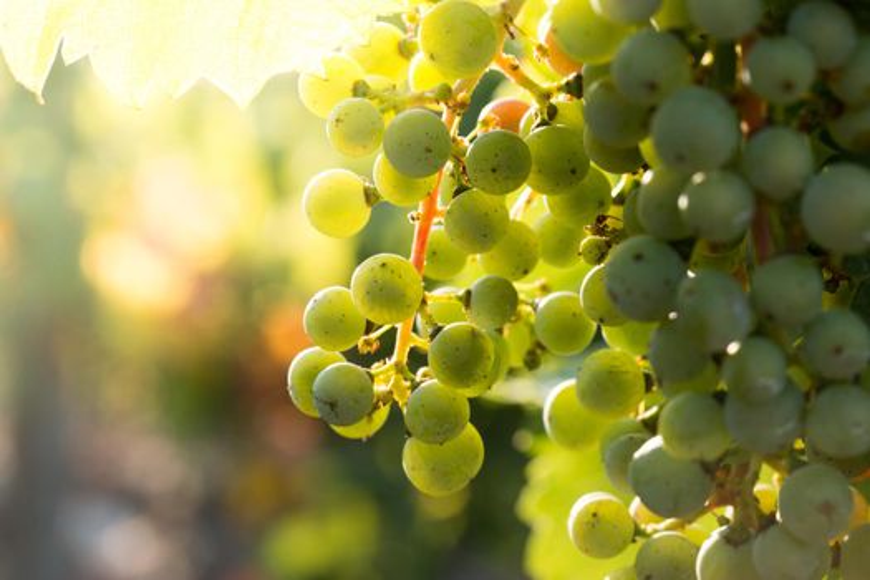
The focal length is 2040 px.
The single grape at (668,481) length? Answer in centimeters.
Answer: 1.4 cm.
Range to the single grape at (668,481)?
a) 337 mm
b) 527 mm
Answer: a
